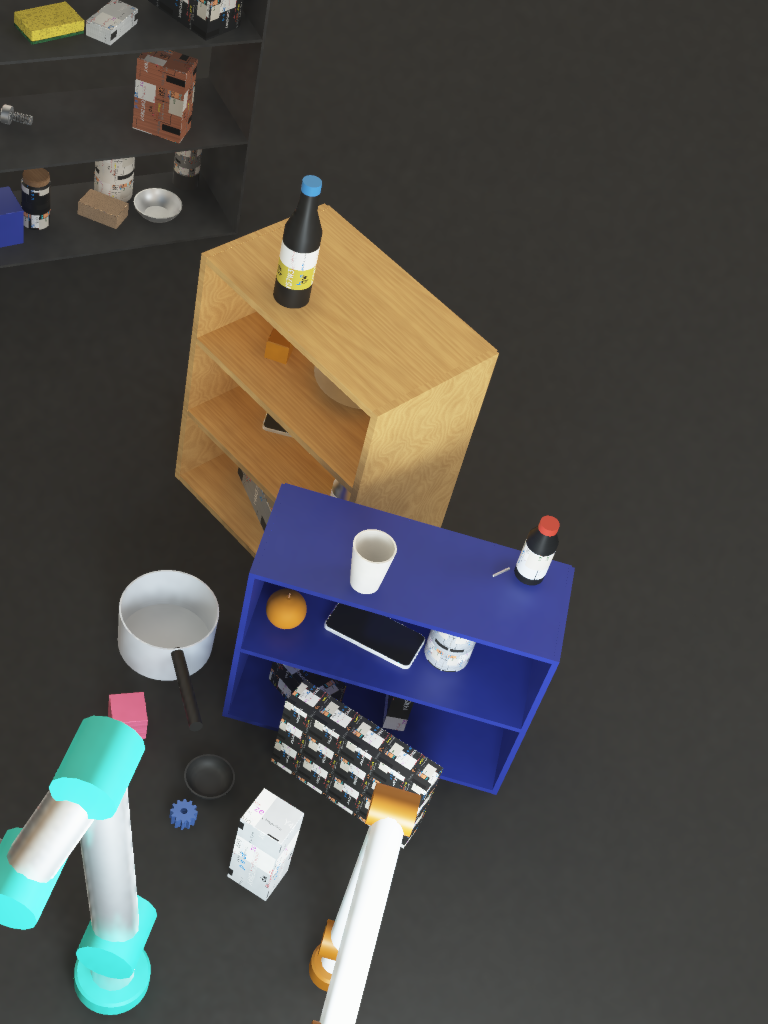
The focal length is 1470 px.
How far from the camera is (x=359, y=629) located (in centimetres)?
242.1

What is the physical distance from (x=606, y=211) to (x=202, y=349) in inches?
58.59

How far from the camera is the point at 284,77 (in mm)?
3800

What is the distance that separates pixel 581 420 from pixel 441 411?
0.824 meters

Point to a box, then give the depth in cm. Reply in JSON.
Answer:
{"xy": [265, 844], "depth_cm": 219.3}

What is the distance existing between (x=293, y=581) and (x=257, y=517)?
23.19 inches

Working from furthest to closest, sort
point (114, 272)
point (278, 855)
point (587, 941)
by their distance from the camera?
point (114, 272)
point (587, 941)
point (278, 855)

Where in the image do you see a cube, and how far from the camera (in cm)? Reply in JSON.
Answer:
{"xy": [129, 711], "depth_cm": 241.8}

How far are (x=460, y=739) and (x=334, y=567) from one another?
48.0cm

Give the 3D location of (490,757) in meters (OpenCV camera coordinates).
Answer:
(0.184, 0.424, 2.546)

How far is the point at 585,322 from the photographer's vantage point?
3.380 metres

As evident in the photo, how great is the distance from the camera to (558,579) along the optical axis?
2.327 m

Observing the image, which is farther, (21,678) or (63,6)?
(63,6)

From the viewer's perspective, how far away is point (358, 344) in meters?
2.362

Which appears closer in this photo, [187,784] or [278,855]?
[278,855]

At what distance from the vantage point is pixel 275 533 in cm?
228.0

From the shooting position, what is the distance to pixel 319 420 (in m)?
2.488

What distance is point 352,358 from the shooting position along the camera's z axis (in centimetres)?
233.8

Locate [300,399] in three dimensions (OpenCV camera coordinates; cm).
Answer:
(-14.2, -19.2, 251.3)
